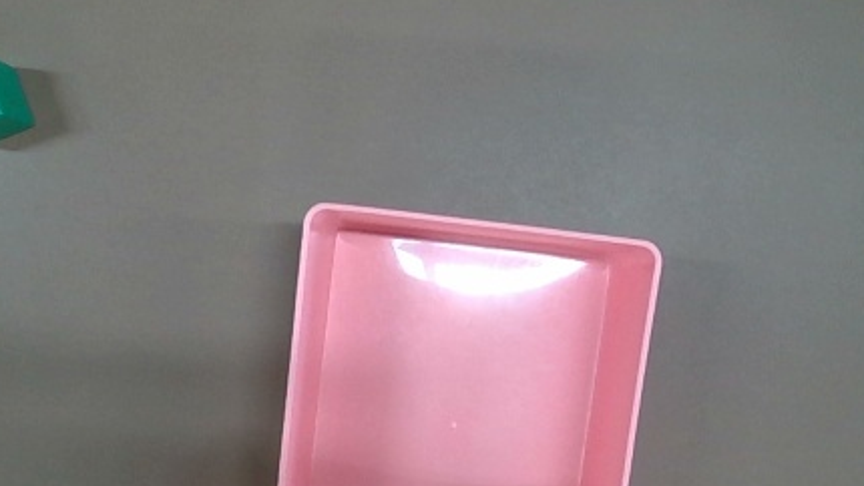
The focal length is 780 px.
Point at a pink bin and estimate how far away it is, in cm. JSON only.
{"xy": [469, 352], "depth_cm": 62.2}
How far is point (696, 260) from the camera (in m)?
0.612
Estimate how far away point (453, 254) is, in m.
0.615
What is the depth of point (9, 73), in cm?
59.5
